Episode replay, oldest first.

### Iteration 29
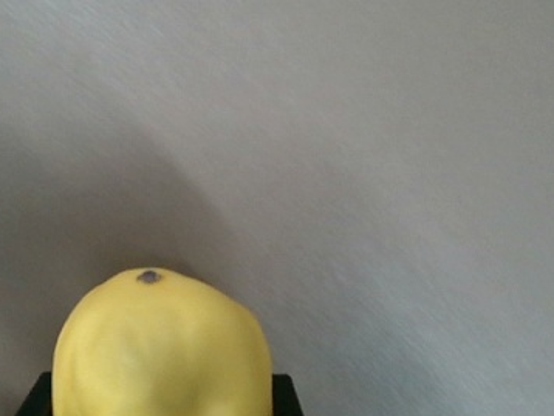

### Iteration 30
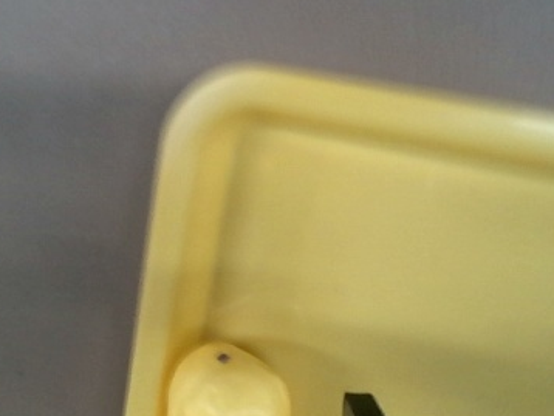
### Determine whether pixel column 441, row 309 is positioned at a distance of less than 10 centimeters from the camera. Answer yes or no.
No

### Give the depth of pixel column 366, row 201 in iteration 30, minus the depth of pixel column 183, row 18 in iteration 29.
11.7 centimeters

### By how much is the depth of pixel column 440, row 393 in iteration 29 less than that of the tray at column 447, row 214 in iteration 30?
8.1 centimeters

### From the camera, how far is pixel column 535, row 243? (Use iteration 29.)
18.2 centimeters

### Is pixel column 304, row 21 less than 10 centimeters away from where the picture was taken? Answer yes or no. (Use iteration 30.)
No

